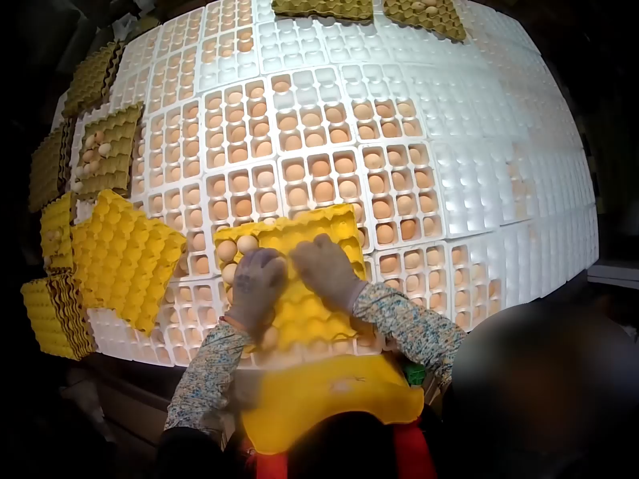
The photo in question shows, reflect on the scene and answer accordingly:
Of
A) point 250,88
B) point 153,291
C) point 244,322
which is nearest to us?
point 244,322

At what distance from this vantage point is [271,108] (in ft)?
1.739

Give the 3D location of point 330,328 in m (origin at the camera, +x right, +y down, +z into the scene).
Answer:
(0.025, 0.191, 0.503)

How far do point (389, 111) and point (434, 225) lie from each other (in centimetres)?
30.8

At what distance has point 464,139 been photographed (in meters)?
0.536

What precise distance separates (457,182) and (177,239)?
703 mm

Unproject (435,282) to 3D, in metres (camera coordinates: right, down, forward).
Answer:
(0.293, 0.110, 0.565)

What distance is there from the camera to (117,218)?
0.456 meters

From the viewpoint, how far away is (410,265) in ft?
1.813

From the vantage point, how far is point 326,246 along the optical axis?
43.5cm

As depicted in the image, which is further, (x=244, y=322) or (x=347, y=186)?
(x=347, y=186)

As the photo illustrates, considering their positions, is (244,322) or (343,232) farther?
(343,232)

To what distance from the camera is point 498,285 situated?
20.92 inches

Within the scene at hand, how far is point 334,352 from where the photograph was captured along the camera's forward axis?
1.777 feet

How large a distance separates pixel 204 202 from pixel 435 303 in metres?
0.627

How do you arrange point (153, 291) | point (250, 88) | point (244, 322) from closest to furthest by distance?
1. point (244, 322)
2. point (153, 291)
3. point (250, 88)

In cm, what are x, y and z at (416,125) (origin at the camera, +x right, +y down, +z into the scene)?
(25.6, -29.1, 55.2)

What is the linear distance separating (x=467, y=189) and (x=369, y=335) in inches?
17.35

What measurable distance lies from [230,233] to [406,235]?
41.4 centimetres

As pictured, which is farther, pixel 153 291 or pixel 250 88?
pixel 250 88

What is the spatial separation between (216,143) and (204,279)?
1.124 feet

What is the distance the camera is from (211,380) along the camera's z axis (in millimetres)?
334

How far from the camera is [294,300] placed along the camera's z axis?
1.659 ft
